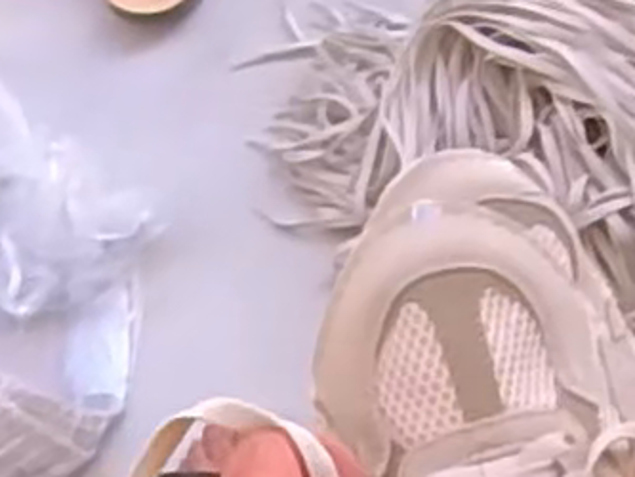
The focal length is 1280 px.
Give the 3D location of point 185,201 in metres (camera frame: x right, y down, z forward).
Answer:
(-0.097, -0.028, 0.975)

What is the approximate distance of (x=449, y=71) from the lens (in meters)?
0.901

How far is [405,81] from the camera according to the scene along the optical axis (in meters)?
0.911

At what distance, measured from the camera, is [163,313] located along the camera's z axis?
36.69 inches

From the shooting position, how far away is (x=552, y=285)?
416mm

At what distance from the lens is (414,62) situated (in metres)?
0.913

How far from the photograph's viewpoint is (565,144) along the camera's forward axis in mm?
829

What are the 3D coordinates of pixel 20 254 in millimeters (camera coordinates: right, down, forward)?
(-199, 10, 887)

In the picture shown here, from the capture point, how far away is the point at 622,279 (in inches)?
31.34

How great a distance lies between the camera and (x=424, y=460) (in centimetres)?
38.5

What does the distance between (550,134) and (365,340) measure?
18.41 inches

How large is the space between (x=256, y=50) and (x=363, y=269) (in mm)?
644

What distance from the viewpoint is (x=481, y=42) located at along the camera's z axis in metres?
0.888

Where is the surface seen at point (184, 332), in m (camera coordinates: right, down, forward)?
(-0.093, 0.066, 0.920)
